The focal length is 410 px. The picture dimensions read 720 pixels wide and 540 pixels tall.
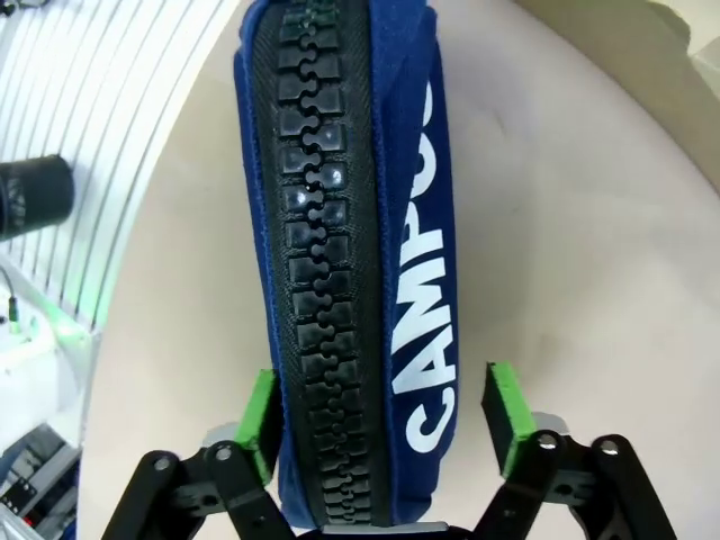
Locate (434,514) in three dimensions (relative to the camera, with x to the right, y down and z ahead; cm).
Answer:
(4.6, 14.7, 22.3)

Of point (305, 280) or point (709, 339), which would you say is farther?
point (709, 339)

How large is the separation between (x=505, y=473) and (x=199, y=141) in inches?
7.32

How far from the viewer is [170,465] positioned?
0.291ft

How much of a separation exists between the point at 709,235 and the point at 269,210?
0.20m

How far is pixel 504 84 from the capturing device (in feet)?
0.50

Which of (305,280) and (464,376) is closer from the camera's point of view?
(305,280)

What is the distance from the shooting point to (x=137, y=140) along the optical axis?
0.33 meters

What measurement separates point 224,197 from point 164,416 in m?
0.15

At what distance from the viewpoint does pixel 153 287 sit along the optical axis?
0.21 metres

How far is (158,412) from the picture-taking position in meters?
0.23

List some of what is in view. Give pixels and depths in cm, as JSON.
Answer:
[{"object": "pouch", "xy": [348, 225], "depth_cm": 9.1}]

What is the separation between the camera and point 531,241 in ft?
0.55

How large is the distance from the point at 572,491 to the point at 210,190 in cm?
18.7

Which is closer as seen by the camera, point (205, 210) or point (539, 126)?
point (539, 126)

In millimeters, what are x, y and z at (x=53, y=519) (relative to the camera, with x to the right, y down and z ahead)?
(-1188, 934, 1053)

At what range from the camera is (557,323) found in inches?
6.96

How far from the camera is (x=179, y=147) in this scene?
181 millimetres
